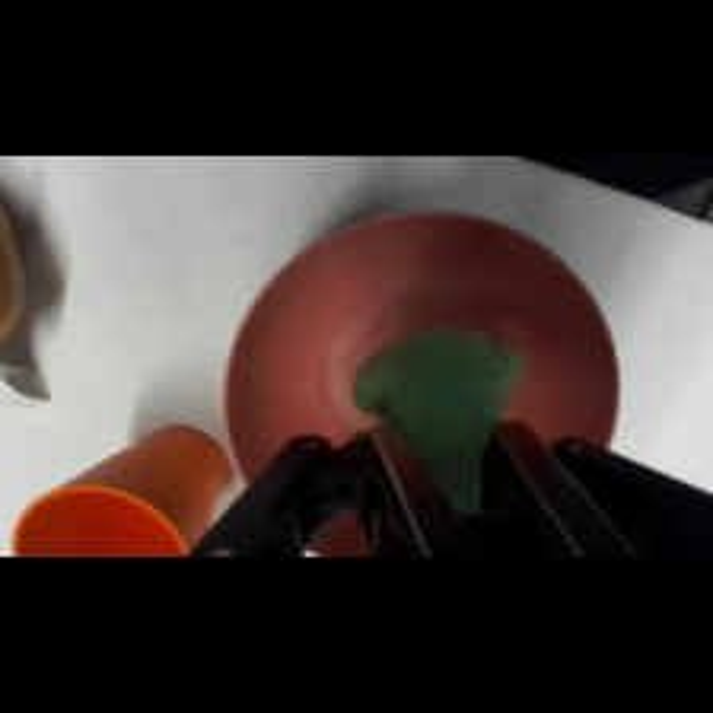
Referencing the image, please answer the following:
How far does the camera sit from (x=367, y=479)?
0.109 metres

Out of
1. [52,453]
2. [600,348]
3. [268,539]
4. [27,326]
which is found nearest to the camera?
[268,539]

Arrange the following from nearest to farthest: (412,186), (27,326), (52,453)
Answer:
(412,186) < (27,326) < (52,453)

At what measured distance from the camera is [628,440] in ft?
0.784

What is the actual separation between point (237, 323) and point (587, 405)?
18.7 cm

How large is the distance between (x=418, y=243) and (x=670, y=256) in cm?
14.7

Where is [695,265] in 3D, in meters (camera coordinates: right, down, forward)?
(0.187, -0.053, 0.213)

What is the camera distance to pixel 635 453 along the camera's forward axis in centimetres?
24.1

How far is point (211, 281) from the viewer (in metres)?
0.217

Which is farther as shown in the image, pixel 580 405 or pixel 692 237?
pixel 692 237

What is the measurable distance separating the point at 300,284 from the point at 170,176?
0.337 feet

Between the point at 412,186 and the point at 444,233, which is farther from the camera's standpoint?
the point at 412,186

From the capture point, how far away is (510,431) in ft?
0.361

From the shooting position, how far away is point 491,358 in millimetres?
139

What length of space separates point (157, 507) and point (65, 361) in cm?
12.6

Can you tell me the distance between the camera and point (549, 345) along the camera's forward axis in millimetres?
190

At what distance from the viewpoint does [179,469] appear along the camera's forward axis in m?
0.194

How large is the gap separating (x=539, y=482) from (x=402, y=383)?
0.056 meters

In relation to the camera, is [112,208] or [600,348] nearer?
[600,348]

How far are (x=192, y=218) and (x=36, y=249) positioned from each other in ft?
0.296

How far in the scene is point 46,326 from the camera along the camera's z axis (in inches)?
8.82

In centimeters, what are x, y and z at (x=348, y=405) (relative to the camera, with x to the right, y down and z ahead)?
(-0.6, 2.7, 23.1)

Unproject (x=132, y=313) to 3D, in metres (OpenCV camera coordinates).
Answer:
(-0.130, -0.028, 0.222)
